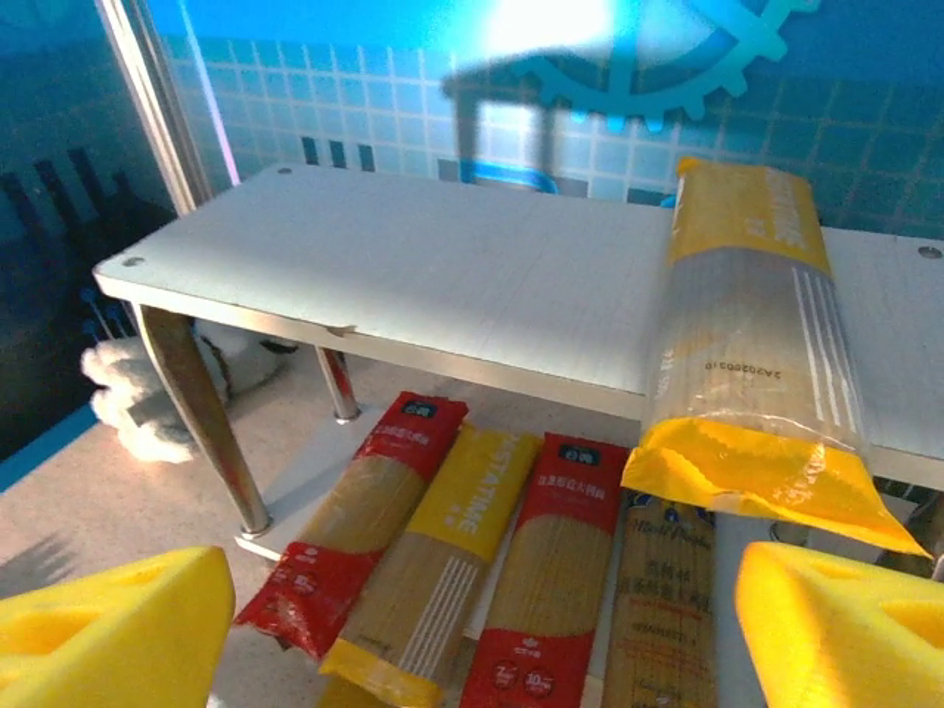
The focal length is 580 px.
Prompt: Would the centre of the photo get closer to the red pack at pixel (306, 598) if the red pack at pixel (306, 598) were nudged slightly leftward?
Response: No.

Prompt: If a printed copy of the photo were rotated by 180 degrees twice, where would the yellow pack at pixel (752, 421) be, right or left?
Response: Right.

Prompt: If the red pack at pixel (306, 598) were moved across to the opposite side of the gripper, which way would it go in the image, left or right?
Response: Right.

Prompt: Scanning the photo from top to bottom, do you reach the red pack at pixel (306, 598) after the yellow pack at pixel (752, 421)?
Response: Yes.

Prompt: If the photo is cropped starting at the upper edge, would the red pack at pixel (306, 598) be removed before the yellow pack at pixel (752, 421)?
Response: No.

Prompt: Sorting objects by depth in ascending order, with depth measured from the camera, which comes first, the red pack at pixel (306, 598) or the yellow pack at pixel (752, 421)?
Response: The yellow pack.

